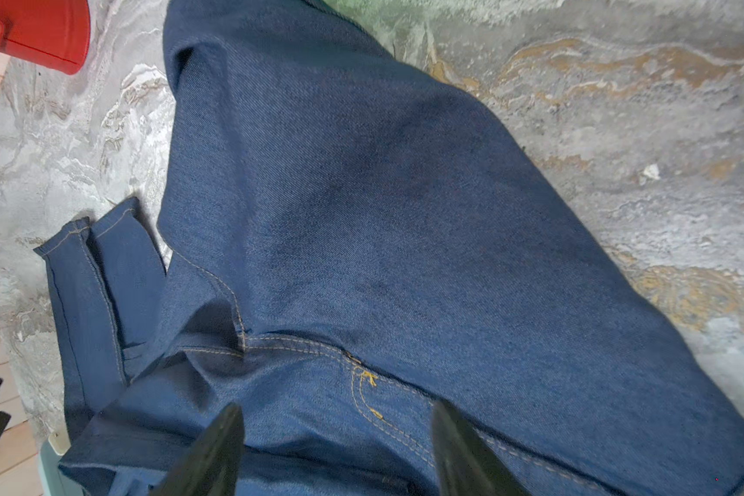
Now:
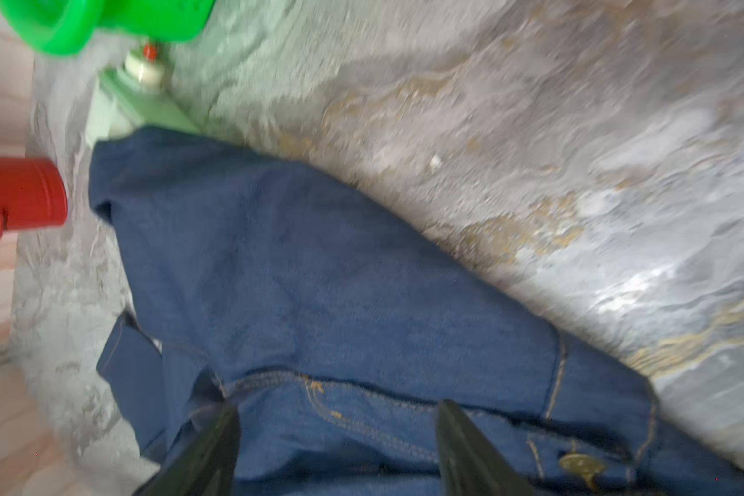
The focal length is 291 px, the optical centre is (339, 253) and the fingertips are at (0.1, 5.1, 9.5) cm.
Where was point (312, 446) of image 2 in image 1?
[328, 434]
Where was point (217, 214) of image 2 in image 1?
[349, 128]
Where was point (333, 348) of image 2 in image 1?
[421, 346]
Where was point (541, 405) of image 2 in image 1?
out of view
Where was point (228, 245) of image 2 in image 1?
[339, 175]
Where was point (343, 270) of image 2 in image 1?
[491, 262]
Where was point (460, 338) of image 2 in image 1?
[623, 399]
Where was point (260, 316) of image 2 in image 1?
[329, 274]
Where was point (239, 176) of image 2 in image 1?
[399, 87]
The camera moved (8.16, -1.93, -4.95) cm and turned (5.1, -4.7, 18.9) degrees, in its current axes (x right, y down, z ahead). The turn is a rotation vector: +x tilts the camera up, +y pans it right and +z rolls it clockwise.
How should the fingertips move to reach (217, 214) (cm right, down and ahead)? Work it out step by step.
Match in image 1: (349, 128)
Lens distortion: small
Without the rotation = (349, 128) rotated by (-5.1, 4.7, -18.9) degrees = (336, 157)
Disparity in x = 336 - 217 = 119 px
Pixels from centre = 336 - 339 = -3 px
Depth = (focal length · move right - pixels from centre · move ahead) / disparity = (291 · 8.16 - (-3) · (-4.95)) / 119 = (2374.56 - 14.85) / 119 = 2359.71 / 119 = 19.8 cm
Right of the camera ≈ -8.3 cm
Down from the camera ≈ -2.5 cm
Offset = (right, down, depth) - fingertips = (-8.3, -2.5, 19.8) - (0.1, 5.1, 9.5) = (-8.4, -7.6, 10.3) cm
Between the fingers? no
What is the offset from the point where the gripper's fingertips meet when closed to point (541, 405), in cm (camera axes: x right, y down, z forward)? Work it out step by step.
Match in image 1: out of view, so can't triangulate
Estimated depth ≈ 15.6 cm
Right of the camera ≈ 10.9 cm
Down from the camera ≈ 7.6 cm
Offset = (right, down, depth) - fingertips = (10.9, 7.6, 15.6) - (0.1, 5.1, 9.5) = (10.8, 2.5, 6.1) cm
Between the fingers? no
